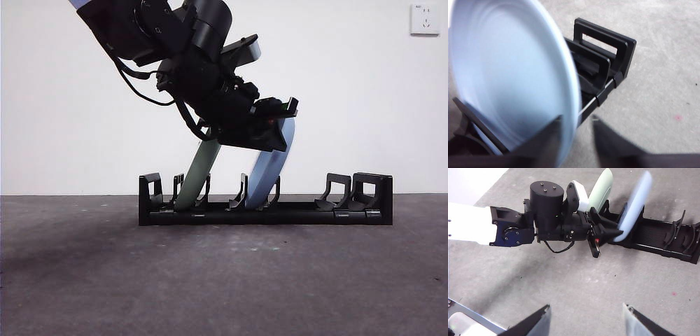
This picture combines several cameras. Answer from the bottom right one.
The planar move that aligns the end effector with the blue plate near x=635, y=204 is 4 inches right and 2 inches up.
Moving straight along its axis, the tool tip reaches the level of the blue plate near x=635, y=204 after 14 inches.
